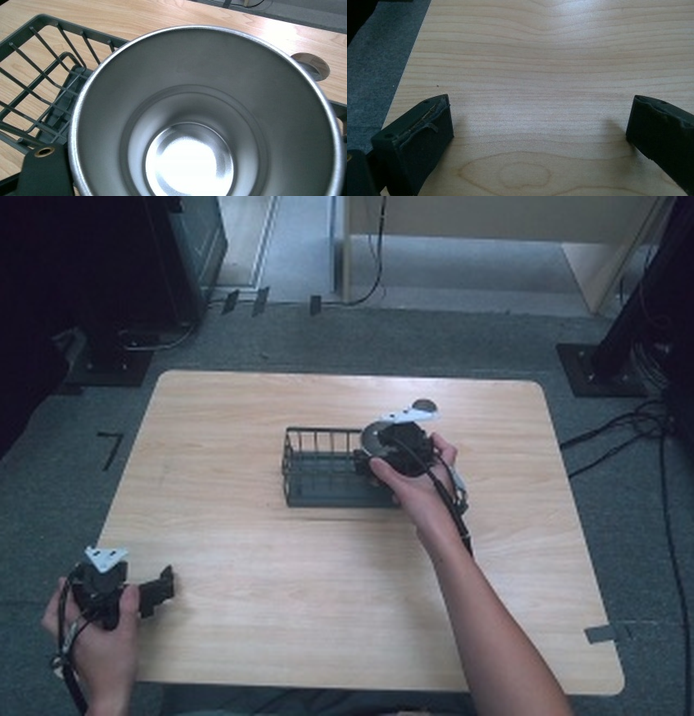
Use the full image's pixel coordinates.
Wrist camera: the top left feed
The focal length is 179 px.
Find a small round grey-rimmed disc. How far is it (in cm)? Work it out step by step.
Location: (311, 64)
Endpoints: (301, 52), (326, 77)
Span in pixels = sqrt((326 - 301)^2 + (77 - 52)^2) = 35 px
True span: about 4.6 cm
Distance = focal length * true span / span in pixels = 179 * 4.6 / 35 = 23.5 cm
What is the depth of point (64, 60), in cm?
26.5
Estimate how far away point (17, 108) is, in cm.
22.4
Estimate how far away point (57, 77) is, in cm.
25.0
